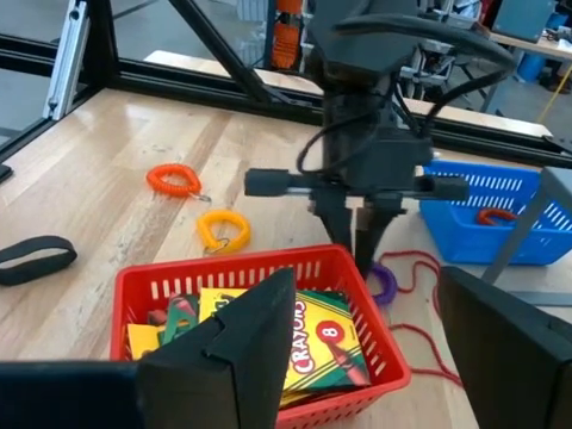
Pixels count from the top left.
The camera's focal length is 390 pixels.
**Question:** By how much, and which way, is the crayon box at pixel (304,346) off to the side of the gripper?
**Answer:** To be in line with the crayon box at pixel (304,346), the fingertips should slide 2.5 centimeters to the left.

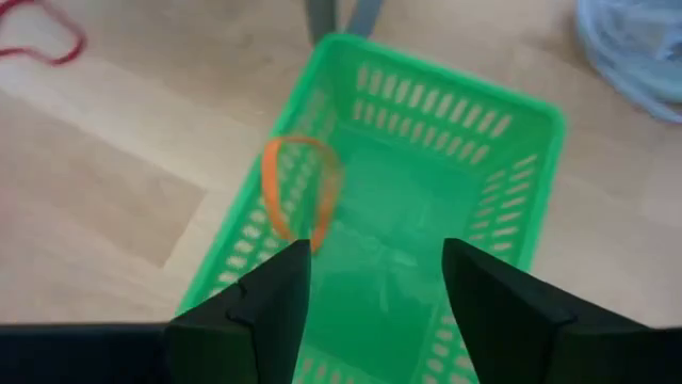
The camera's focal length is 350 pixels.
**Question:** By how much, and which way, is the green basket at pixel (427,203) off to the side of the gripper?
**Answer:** To be in line with the green basket at pixel (427,203), the fingertips should slide 3.8 centimeters to the right.

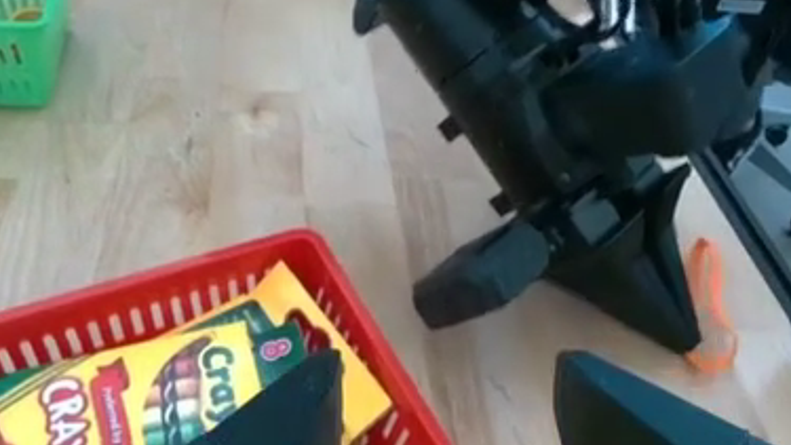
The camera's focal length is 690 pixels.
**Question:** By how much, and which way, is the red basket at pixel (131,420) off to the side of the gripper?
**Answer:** To be in line with the red basket at pixel (131,420), the fingertips should slide 8.7 centimeters to the left.

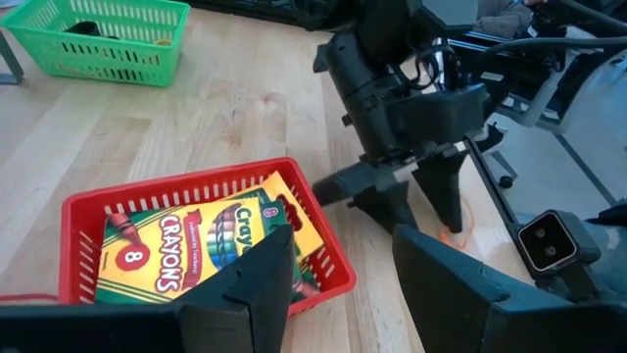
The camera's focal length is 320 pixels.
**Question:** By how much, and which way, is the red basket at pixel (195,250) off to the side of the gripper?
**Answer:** To be in line with the red basket at pixel (195,250), the fingertips should slide 8.4 centimeters to the left.

